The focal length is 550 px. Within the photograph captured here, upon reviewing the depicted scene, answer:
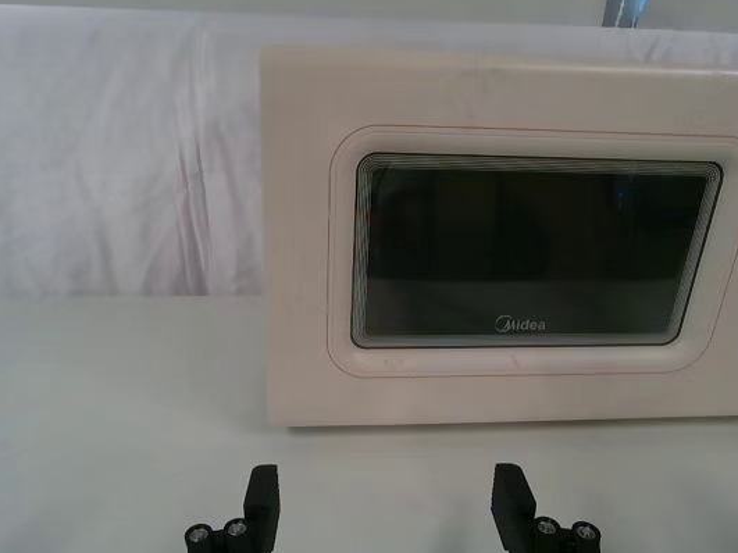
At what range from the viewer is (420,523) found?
321mm

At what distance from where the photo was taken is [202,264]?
685mm

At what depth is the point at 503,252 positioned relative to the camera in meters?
0.348

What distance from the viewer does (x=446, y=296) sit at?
35.6cm

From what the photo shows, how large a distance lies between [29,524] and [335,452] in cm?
19.0

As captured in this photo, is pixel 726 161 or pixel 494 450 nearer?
pixel 726 161

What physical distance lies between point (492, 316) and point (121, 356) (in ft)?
1.108

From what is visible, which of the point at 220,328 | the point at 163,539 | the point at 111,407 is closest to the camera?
the point at 163,539

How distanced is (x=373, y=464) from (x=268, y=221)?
0.178 m

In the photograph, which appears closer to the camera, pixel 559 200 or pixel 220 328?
pixel 559 200

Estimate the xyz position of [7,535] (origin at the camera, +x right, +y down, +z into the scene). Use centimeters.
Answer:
(-20.7, 14.9, 30.2)

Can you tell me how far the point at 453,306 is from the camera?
0.359 m

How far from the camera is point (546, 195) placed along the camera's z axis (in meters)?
0.336

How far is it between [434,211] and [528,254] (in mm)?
70

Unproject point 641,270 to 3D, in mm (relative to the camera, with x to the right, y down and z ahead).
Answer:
(179, -4, 366)

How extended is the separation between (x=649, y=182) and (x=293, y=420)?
273 mm

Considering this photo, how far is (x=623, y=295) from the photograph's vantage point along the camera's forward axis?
0.372 metres

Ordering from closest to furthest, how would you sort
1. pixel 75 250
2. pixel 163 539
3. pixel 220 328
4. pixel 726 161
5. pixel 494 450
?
pixel 163 539
pixel 726 161
pixel 494 450
pixel 220 328
pixel 75 250

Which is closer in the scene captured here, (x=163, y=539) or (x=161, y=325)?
(x=163, y=539)

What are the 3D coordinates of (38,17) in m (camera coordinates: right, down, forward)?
(-0.353, -0.277, 0.583)

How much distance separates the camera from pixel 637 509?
0.336m

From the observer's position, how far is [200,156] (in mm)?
643

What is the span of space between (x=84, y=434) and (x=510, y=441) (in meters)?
0.308
